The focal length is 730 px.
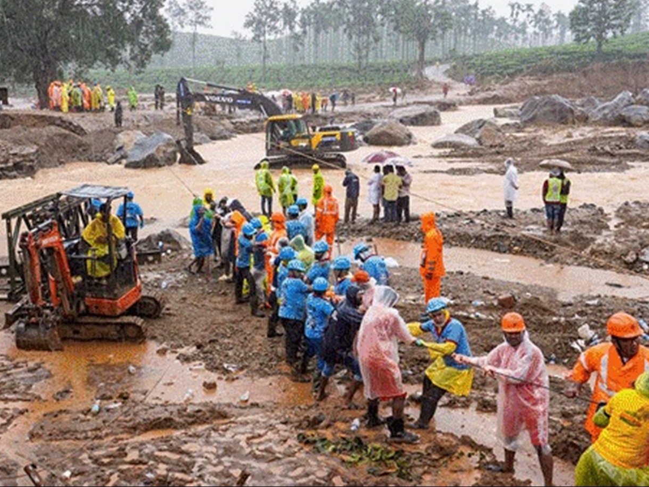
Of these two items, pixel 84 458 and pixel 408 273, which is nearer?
pixel 84 458

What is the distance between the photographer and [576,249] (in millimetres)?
14884

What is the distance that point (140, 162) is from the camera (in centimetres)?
2829

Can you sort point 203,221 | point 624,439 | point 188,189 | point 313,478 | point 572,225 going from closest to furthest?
1. point 624,439
2. point 313,478
3. point 203,221
4. point 572,225
5. point 188,189

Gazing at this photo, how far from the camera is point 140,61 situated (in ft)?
141

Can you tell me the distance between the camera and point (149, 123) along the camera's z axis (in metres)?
36.4

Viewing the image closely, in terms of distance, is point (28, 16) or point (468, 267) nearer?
point (468, 267)

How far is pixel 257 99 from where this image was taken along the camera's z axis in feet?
100

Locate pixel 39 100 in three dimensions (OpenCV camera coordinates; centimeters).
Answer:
(-1581, -793, 3996)

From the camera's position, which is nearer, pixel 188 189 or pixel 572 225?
pixel 572 225

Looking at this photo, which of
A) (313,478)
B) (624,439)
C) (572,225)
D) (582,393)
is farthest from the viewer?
(572,225)

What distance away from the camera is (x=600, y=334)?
975 cm

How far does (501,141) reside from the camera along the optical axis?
113ft

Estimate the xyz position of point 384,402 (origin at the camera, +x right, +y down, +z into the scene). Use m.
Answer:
(0.64, 1.68, 7.71)

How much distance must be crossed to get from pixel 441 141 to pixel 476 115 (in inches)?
751

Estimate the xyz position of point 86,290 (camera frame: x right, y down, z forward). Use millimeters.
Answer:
(-3225, 641, 9776)

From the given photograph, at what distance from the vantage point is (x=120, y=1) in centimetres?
4072

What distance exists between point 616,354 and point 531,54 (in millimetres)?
76987

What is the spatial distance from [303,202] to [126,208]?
3.24m

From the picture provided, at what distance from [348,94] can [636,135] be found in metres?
30.2

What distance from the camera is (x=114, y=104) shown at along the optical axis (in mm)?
44572

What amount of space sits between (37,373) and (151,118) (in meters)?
30.1

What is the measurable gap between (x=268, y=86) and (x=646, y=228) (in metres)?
66.7
